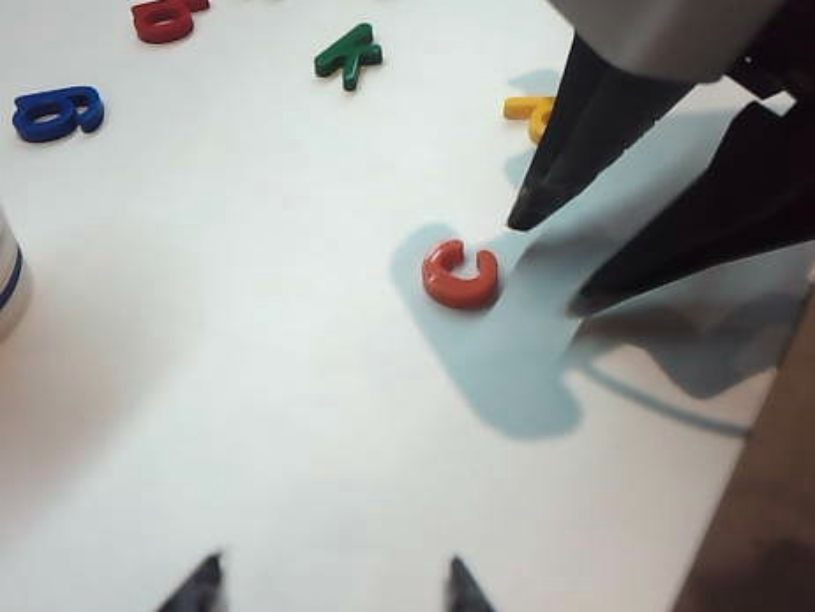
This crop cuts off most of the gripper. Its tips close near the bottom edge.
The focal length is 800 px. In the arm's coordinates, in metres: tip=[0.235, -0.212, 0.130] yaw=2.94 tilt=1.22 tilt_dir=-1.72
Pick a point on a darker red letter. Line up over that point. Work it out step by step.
Darker red letter: pixel (166, 16)
Going straight down, the gripper lands: below the picture
Gap right in the picture ≈ -0.107 m
Gap up in the picture ≈ 0.266 m
Picture right, in the arm's axes = (cos(yaw), sin(yaw)) = (cos(2.94), sin(2.94)) = (-0.980, 0.200)
Picture up, in the arm's axes = (-sin(yaw), cos(yaw)) = (-0.200, -0.980)
Move = gap right × picture right + gap up × picture up = -0.107 × (-0.980, 0.200) + 0.266 × (-0.200, -0.980) = (0.052, -0.282) m
New position = tip + move = (0.235, -0.212) + (0.052, -0.282) = (0.287, -0.494) m
Length of the move = √(0.052² + (-0.282)²) = 0.287 m
Lined up already (within 0.02 m)? 0.287 ≥ 0.02, so no
